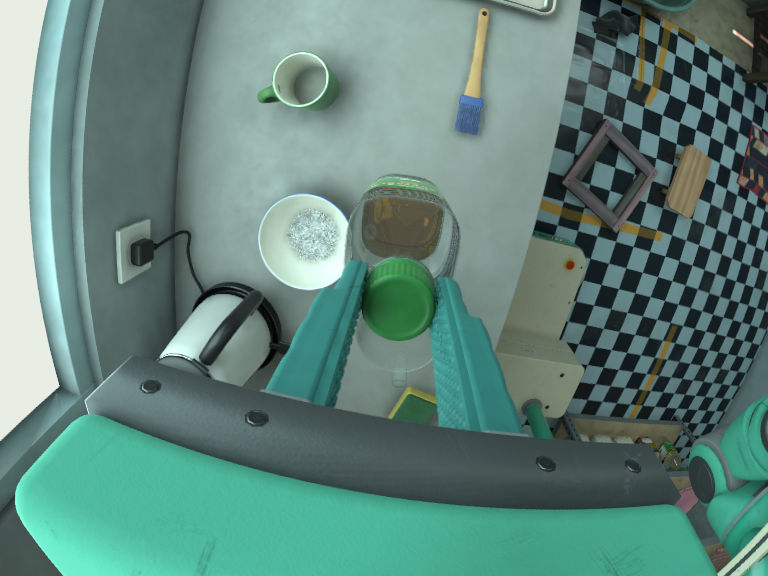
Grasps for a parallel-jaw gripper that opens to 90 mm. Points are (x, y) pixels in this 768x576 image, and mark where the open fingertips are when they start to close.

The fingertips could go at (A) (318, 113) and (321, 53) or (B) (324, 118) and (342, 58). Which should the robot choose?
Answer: A

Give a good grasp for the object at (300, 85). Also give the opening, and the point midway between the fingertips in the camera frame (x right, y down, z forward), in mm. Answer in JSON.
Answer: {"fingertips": [[276, 106], [299, 49]], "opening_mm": 88, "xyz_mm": [-136, -296, 487]}

